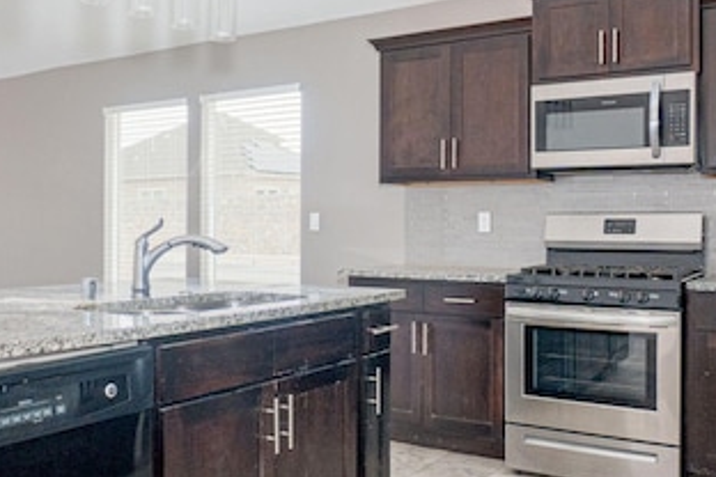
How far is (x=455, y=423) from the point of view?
4169 millimetres

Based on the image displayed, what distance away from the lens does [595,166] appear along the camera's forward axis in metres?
3.93

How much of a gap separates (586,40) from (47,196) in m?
4.68

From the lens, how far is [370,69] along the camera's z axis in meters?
5.04

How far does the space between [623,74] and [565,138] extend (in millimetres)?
410

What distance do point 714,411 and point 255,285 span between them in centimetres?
210

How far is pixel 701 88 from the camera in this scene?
3762 mm

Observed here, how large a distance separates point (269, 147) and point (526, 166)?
78.7 inches

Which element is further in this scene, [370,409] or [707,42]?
[707,42]

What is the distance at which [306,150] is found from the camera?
5291 millimetres

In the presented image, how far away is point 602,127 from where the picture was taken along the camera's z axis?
3.90 meters

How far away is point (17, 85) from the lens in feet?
22.5

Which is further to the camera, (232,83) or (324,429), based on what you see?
(232,83)

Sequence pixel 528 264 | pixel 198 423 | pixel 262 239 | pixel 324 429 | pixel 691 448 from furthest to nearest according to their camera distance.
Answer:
pixel 262 239
pixel 528 264
pixel 691 448
pixel 324 429
pixel 198 423

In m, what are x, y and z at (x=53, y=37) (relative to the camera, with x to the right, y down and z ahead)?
(-2.40, -1.58, 6.21)

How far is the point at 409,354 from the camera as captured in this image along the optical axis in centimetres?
429

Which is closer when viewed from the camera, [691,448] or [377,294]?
[377,294]

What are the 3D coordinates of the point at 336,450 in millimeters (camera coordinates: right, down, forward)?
(-76, 734, 2717)

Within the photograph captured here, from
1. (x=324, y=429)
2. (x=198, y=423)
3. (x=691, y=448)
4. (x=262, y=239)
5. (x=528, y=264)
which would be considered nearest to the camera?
(x=198, y=423)

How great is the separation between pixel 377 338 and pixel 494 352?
50.1 inches

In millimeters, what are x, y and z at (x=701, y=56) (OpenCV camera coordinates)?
(1627, -865, 3741)

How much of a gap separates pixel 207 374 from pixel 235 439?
0.76 feet

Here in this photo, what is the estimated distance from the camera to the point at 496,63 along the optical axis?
4.28 m
